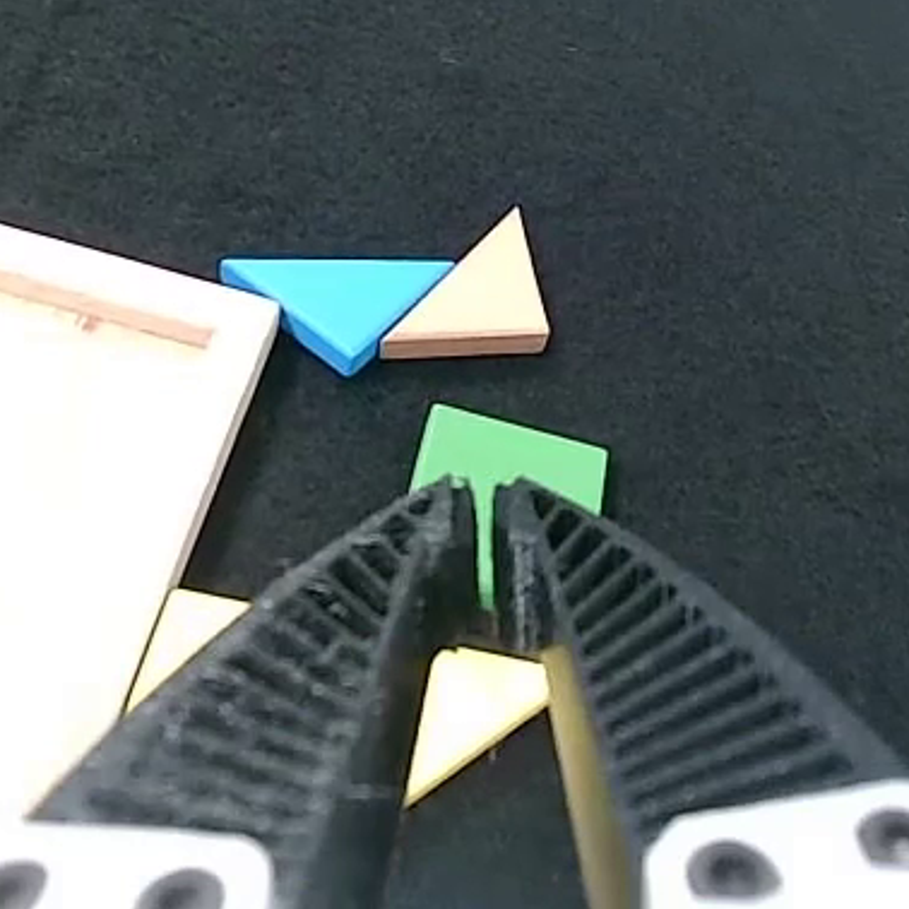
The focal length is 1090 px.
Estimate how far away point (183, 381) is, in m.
0.200
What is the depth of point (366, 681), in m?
0.096
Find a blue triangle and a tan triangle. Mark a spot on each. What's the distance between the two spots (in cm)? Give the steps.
Blue triangle: pixel (340, 306), depth ≈ 20.8 cm
Tan triangle: pixel (484, 311), depth ≈ 21.5 cm
Difference across the image ≈ 2.7 cm
Depth difference = 21.5 − 20.8 = 0.7 cm
Straight-line distance = √(difference across the image² + depth difference²) = √(2.7² + 0.7²) = 2.8 cm
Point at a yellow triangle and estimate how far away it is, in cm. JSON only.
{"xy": [484, 696], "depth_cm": 18.2}
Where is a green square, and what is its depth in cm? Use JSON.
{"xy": [474, 446], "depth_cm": 19.7}
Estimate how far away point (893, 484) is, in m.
0.226
